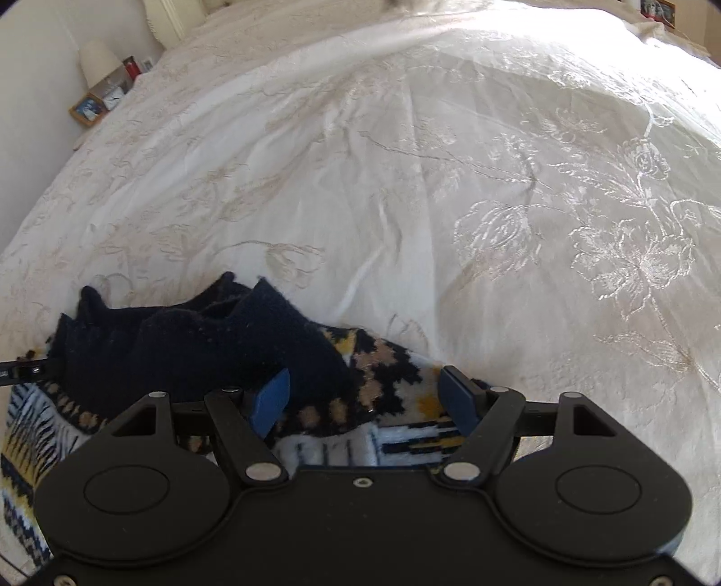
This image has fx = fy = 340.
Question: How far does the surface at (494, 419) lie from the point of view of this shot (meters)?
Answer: Approx. 0.077 m.

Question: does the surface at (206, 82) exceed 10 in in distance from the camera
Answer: Yep.

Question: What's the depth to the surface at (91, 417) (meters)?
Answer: Approx. 0.169 m.

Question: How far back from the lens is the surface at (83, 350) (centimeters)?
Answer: Approx. 20.0 cm.

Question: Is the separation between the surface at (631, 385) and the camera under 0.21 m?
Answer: Yep.

